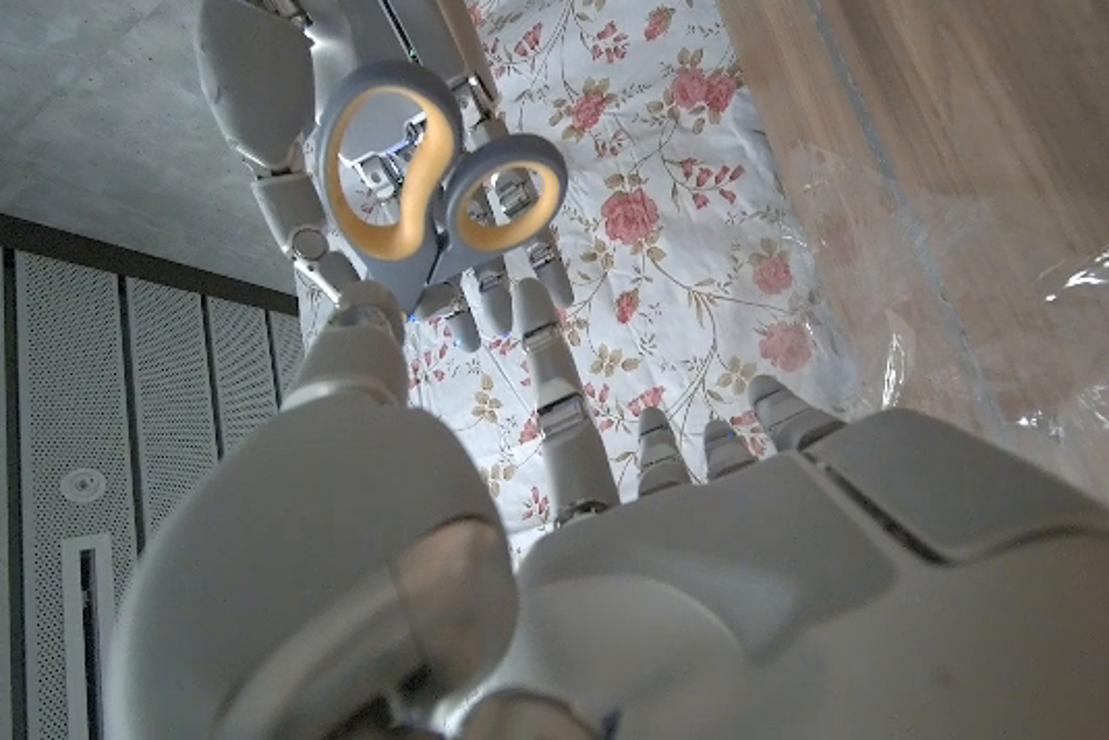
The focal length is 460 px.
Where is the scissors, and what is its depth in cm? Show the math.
Position in the image: (523, 150)
Edges: (382, 258), (461, 124)
Size in pixels = √((461 − 382)² + (258 − 124)²) = 156 px
True size ≈ 6.0 cm
Distance from the camera = focal length × true size ÷ size in pixels = 460 × 6.0 ÷ 156 = 17.7 cm
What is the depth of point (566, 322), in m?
0.69
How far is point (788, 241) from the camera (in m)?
0.60
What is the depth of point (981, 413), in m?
0.28
